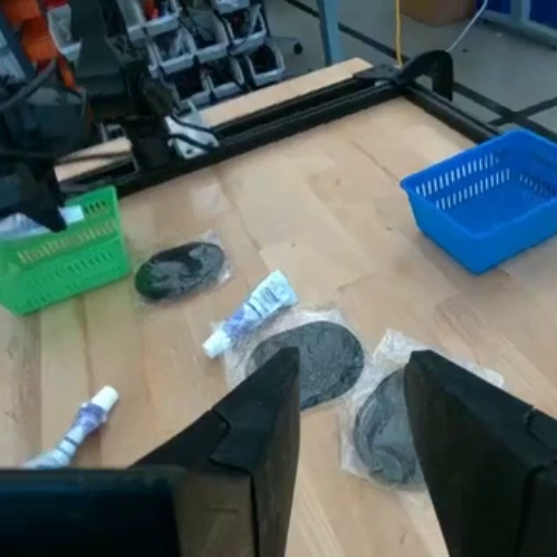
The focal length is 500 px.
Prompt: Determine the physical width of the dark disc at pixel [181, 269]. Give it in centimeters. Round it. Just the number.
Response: 9

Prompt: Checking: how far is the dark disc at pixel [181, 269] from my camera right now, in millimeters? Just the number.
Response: 523

